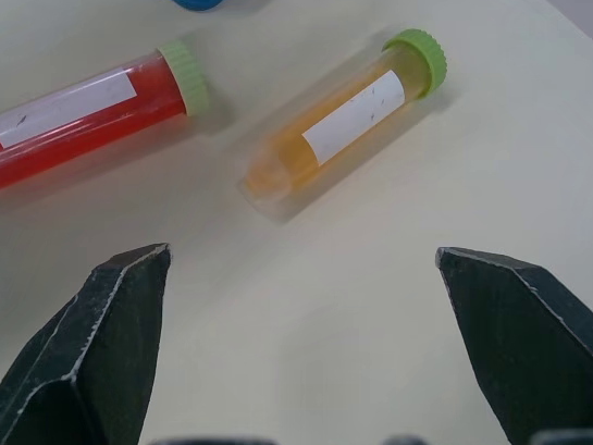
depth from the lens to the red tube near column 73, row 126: 17.4cm.
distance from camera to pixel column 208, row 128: 21.4cm.
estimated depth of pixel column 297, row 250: 20.6cm.
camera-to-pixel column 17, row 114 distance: 17.0cm.
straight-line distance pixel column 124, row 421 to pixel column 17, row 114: 15.6cm.
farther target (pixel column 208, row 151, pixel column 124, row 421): Pixel column 208, row 151.
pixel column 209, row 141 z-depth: 21.2cm.
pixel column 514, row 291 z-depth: 7.5cm.
